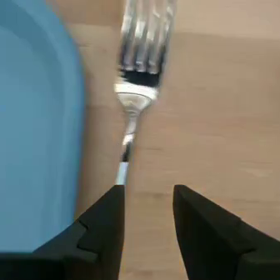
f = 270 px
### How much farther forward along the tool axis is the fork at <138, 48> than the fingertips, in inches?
2.7 inches

